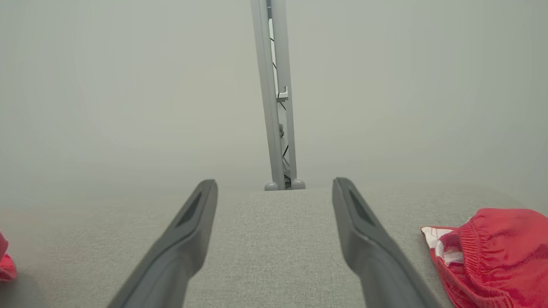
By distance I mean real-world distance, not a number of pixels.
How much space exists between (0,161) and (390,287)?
1124 mm

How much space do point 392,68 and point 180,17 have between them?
50.9cm

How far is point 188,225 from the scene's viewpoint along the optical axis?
81mm

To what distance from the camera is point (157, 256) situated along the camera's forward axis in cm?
7.0

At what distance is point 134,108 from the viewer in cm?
74.7

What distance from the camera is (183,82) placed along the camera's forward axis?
72.0cm

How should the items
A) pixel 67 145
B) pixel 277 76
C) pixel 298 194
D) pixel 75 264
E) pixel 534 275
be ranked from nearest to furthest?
pixel 534 275 → pixel 75 264 → pixel 298 194 → pixel 277 76 → pixel 67 145

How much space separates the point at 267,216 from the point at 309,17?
1.561ft

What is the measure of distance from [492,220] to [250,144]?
0.573m

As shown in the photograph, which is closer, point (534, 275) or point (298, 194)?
point (534, 275)

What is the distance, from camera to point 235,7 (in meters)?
0.653

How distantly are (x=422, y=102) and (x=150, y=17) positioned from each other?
0.684 metres

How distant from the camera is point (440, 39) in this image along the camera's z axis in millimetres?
653

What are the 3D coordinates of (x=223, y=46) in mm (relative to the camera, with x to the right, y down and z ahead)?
(-120, -257, 685)

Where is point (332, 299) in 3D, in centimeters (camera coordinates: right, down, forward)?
(5.7, 14.3, 27.6)

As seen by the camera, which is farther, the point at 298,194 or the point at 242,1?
the point at 242,1

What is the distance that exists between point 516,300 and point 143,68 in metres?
0.788

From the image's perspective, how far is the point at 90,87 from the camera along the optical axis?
731mm

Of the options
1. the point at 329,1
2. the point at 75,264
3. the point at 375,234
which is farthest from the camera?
the point at 329,1

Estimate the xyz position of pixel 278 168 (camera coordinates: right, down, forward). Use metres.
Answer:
(0.012, 0.041, 0.808)

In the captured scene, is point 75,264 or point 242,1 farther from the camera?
point 242,1

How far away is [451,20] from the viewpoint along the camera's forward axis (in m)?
0.636

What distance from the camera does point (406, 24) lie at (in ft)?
2.125
